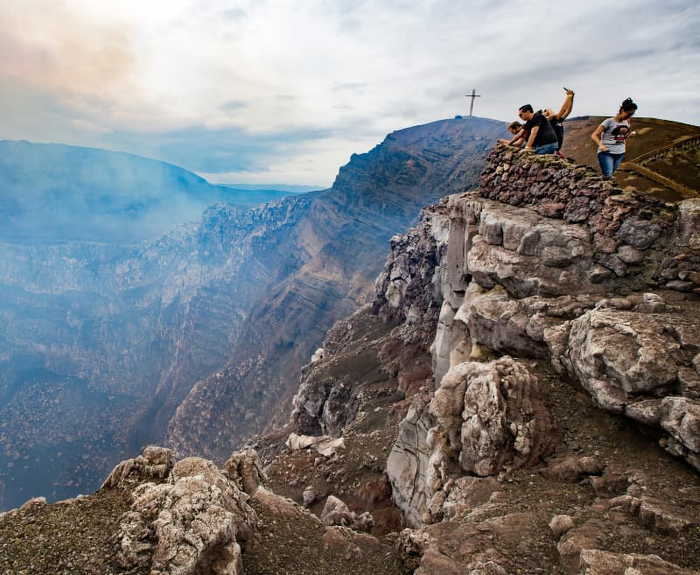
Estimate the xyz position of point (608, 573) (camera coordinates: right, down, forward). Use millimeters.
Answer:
(4756, 5263, 6582)

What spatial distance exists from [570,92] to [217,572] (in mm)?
22309

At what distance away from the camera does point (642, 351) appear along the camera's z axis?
33.4ft

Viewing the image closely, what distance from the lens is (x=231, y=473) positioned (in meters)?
15.8

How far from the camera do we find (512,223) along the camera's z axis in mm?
17828

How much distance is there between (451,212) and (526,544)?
19679mm

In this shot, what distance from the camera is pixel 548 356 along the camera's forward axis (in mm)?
14086

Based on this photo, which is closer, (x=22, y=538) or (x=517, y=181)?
(x=22, y=538)

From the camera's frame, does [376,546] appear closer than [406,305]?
Yes

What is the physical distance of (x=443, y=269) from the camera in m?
57.1

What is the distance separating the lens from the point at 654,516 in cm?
784

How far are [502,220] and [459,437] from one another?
11.0 m

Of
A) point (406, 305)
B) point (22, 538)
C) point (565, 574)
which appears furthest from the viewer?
point (406, 305)

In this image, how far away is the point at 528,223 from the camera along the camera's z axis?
57.2ft

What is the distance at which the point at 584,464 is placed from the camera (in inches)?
416

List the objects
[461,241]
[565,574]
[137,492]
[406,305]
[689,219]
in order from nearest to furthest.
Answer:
[565,574]
[137,492]
[689,219]
[461,241]
[406,305]

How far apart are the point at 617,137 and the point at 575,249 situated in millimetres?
5129

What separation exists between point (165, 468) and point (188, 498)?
351 centimetres

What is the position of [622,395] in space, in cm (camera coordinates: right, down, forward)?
(809, 320, 1062)

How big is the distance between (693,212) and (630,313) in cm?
508

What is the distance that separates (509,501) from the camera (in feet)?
35.2

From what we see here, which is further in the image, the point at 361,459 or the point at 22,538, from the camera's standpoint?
the point at 361,459

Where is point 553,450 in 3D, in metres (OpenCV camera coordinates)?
(6.60, 5.28, 11.62)
